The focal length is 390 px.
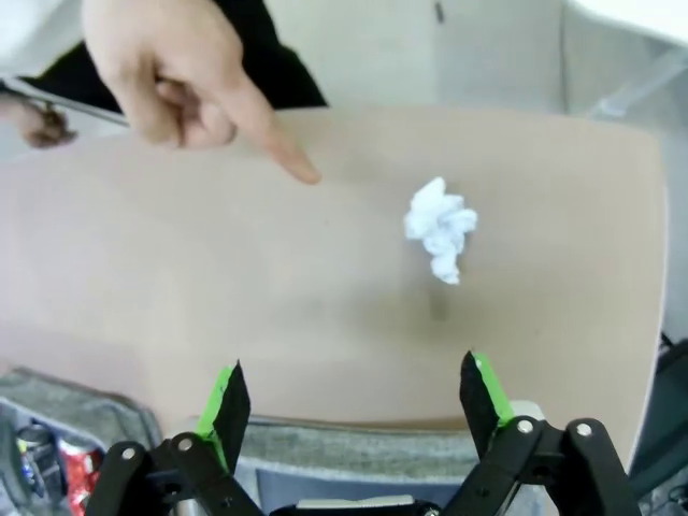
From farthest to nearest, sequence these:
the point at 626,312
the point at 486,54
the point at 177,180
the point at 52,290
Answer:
the point at 486,54
the point at 52,290
the point at 177,180
the point at 626,312

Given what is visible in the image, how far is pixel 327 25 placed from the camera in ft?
3.821

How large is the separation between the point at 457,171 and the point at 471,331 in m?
0.128

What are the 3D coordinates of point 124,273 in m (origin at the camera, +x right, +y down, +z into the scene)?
(-0.219, 0.006, 0.355)

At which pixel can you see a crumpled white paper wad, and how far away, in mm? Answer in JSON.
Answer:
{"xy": [440, 228], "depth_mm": 275}

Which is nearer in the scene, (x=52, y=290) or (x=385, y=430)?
(x=385, y=430)

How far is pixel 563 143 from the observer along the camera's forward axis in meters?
0.278

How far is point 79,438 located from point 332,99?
1.137 m

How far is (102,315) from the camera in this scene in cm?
36.4

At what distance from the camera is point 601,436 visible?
8.1 cm

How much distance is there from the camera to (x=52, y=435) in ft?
1.277

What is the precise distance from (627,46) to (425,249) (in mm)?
1406

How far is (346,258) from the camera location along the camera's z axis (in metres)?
0.315

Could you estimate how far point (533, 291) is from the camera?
0.289m

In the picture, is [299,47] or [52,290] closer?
[52,290]

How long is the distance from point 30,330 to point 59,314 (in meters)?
0.077

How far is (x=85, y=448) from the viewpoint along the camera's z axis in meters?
0.338

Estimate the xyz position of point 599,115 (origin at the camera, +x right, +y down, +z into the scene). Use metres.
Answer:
(0.578, -0.342, 0.700)
